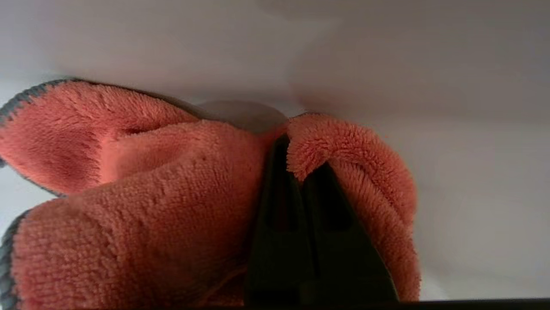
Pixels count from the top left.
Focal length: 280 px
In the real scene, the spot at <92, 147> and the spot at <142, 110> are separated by 3 centimeters, point to point.
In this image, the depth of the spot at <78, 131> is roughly 12 centimeters.
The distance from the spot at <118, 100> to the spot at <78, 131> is 2 centimeters.
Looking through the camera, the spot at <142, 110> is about 12 centimeters away.
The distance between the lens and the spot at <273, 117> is 12 centimeters.
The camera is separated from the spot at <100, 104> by 12 centimeters.
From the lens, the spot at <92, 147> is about 12 centimeters away.
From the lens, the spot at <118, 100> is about 12 centimeters away.
